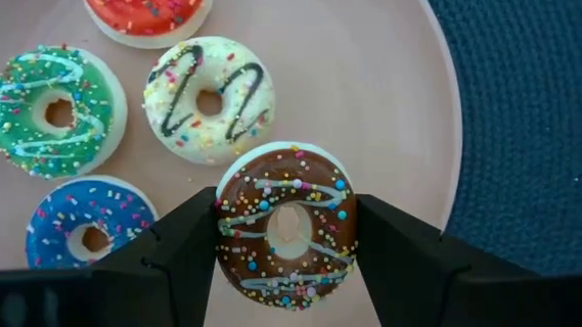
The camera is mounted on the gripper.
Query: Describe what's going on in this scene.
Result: A black gripper is positioned around a brown donut decorated with sprinkles and pale icing lines. Other donuts in different colors sit nearby on a pale pinkish plate, which rests on a dark blue textured surface.
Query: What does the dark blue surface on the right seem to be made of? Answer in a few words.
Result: Woven or textured fabric
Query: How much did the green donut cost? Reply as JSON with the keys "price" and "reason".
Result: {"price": null, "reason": "The photo doesn't show what the donut cost."}
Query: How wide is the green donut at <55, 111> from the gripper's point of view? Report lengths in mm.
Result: 47
